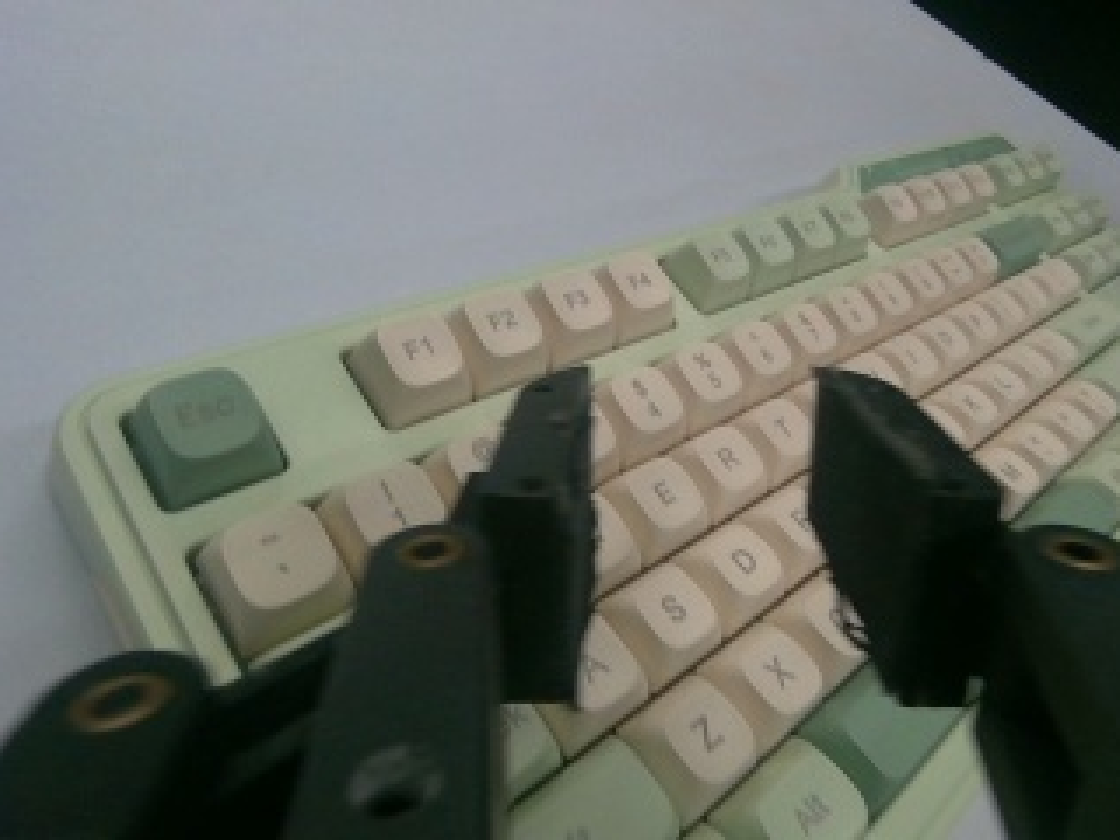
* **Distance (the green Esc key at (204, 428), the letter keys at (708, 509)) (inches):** 3.5
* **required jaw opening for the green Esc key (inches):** 0.8
